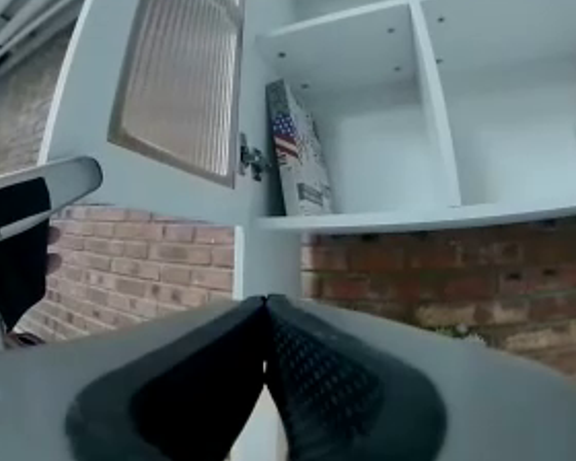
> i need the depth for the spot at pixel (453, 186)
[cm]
The spot at pixel (453, 186) sits about 33.6 cm away.
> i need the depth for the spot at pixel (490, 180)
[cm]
The spot at pixel (490, 180) sits about 52.4 cm away.
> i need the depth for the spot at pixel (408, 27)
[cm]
The spot at pixel (408, 27) sits about 40.9 cm away.
